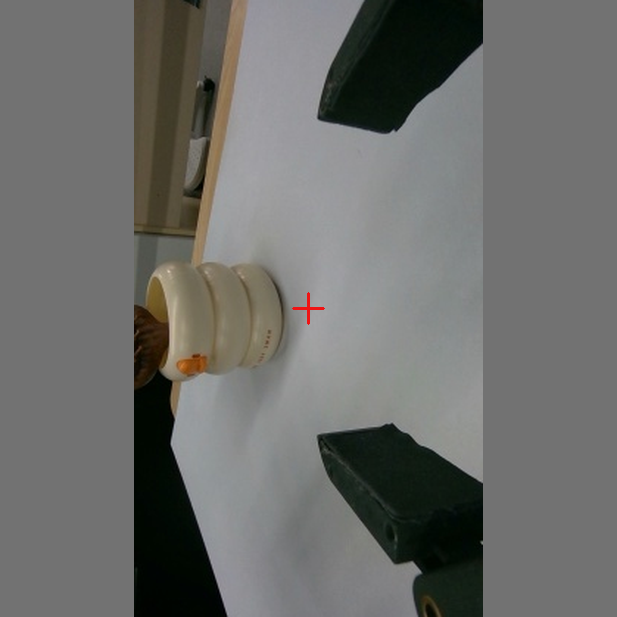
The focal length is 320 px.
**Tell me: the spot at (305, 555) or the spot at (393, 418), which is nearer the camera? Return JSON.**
{"estimate": "spot at (393, 418)"}

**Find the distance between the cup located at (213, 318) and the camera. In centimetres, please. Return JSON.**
{"estimate_cm": 25.4}

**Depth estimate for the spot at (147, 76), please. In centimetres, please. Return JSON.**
{"estimate_cm": 110.2}

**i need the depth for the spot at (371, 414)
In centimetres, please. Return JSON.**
{"estimate_cm": 21.8}

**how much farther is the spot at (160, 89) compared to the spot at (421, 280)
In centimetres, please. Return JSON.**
{"estimate_cm": 95.8}

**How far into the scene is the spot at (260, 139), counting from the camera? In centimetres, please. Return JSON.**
{"estimate_cm": 31.4}

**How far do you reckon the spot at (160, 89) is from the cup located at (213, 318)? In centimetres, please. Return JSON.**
{"estimate_cm": 127.7}

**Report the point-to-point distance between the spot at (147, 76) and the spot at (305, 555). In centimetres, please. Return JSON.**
{"estimate_cm": 142.5}

